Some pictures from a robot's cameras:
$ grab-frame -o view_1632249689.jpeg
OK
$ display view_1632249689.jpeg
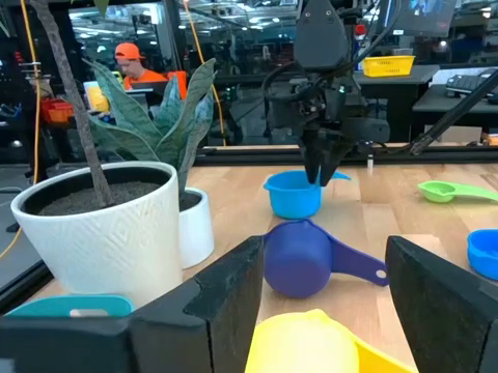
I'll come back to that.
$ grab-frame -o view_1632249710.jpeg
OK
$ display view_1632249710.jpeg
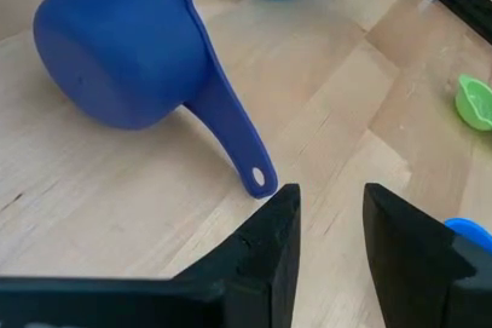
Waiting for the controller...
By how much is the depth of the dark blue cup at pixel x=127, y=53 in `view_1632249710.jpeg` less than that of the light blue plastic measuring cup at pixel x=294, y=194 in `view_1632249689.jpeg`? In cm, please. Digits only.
34.0

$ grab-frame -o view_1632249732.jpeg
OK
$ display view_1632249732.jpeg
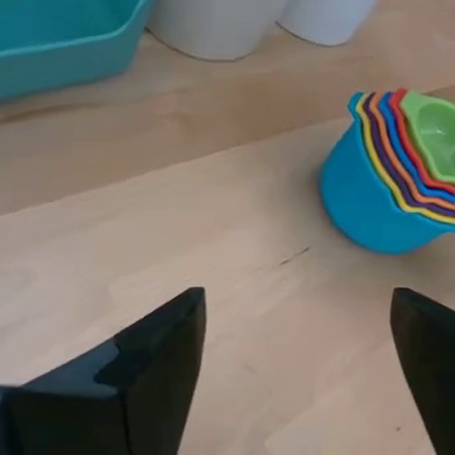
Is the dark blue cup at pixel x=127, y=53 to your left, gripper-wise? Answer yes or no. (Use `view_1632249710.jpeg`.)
Yes

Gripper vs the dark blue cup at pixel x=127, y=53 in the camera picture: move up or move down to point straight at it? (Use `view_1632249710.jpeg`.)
up

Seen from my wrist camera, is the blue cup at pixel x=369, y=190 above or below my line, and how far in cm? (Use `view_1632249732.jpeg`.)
up by 0.4

